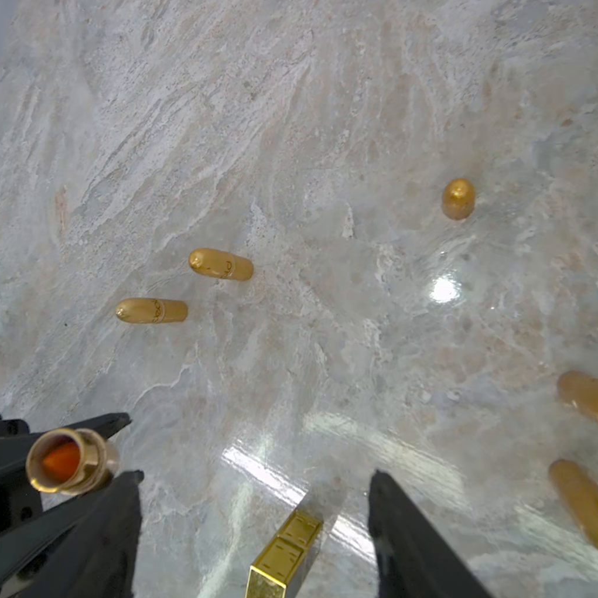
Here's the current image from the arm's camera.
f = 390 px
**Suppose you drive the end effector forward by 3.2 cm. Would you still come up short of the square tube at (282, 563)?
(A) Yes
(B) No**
(A)

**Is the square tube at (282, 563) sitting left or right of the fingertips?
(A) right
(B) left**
(A)

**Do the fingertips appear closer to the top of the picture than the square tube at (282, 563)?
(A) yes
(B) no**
(A)

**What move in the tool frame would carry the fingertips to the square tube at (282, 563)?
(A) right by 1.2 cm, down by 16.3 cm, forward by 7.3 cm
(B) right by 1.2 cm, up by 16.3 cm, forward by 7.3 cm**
(A)

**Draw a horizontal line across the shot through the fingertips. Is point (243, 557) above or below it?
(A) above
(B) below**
(B)

